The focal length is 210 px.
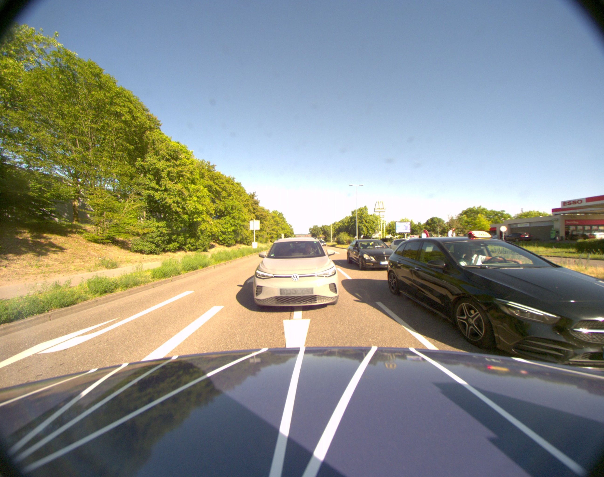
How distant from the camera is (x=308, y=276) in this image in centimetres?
430

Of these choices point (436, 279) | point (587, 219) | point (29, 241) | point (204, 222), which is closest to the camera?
point (436, 279)

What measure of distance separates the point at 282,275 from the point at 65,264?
11.8 meters

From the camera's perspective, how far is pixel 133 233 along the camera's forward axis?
1674 cm

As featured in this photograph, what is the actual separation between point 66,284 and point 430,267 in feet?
38.0

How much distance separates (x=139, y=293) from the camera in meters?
6.96

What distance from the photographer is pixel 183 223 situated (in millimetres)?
16970

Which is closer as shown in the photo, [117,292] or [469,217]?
[117,292]

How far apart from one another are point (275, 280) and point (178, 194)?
45.9ft

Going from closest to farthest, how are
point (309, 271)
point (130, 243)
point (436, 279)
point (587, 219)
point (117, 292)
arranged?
1. point (436, 279)
2. point (309, 271)
3. point (117, 292)
4. point (130, 243)
5. point (587, 219)

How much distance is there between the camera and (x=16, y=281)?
24.2ft

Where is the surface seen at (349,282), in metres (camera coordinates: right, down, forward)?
(1.76, 1.58, 8.04)

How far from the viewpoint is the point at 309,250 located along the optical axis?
18.6ft

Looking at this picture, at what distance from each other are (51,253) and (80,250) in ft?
4.67

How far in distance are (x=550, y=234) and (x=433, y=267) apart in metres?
48.7

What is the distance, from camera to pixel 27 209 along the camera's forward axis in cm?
1000

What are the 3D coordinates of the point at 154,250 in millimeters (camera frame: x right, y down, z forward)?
(-10289, 664, 14657)

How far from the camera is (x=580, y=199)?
26.7 metres

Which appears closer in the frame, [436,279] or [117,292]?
[436,279]

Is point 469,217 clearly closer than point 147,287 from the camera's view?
No

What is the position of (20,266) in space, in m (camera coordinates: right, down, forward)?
(-11.25, 1.02, 8.45)

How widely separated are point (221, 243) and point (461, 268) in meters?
28.4

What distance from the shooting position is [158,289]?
788cm
